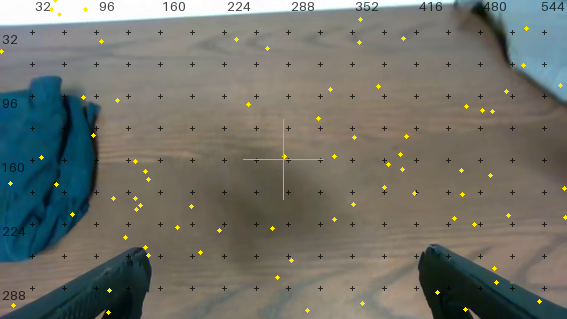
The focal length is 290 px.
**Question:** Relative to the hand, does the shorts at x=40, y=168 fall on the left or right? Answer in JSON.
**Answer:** {"value": "left"}

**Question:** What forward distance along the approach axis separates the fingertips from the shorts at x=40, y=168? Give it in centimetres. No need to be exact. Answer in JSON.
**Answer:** {"value_cm": 25}

